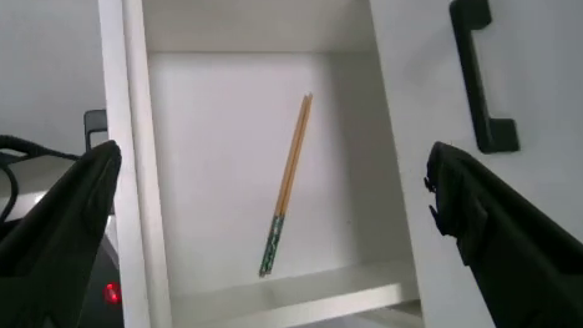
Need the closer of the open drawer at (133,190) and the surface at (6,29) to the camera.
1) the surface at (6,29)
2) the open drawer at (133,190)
2
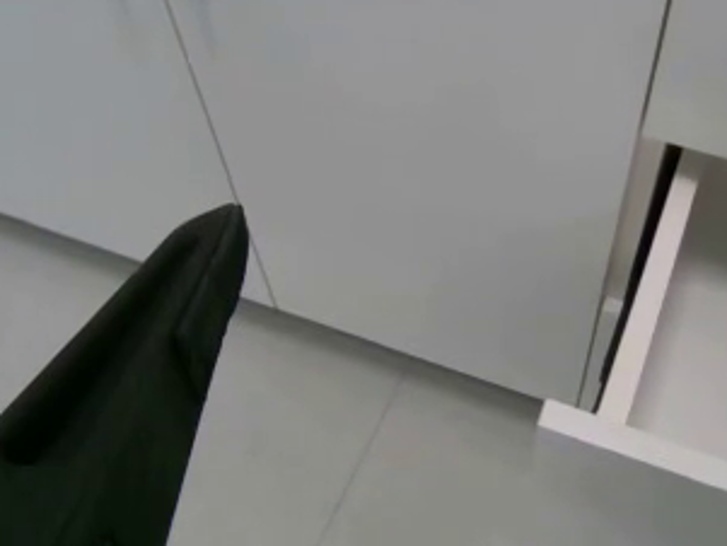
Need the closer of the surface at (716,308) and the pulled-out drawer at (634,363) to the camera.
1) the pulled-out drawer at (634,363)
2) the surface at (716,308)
1
